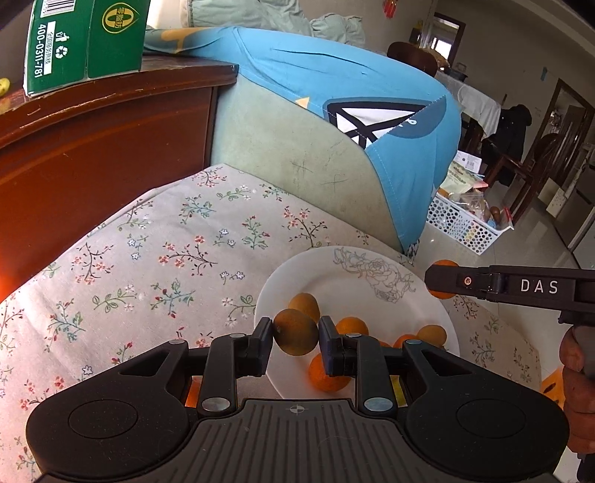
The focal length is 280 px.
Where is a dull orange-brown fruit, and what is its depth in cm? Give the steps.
Position in the image: (294, 329)
Endpoints: (295, 309), (295, 355)
Apparent size = 355 - 309 = 46 px
Real size ~ 2.4 cm
Depth = focal length * real size / apparent size = 280 * 2.4 / 46 = 14.6 cm
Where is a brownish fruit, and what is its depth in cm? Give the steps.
Position in the image: (308, 304)
Endpoints: (293, 297), (320, 312)
Apparent size = sqrt((320 - 293)**2 + (312 - 297)**2) = 31 px
Real size ~ 2.5 cm
Depth = focal length * real size / apparent size = 280 * 2.5 / 31 = 22.6 cm
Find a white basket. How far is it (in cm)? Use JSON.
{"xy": [453, 220], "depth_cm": 106.8}
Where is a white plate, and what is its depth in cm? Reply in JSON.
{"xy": [350, 281], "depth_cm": 28.5}
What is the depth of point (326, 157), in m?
0.324
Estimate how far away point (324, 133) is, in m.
0.310
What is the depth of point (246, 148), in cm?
37.2
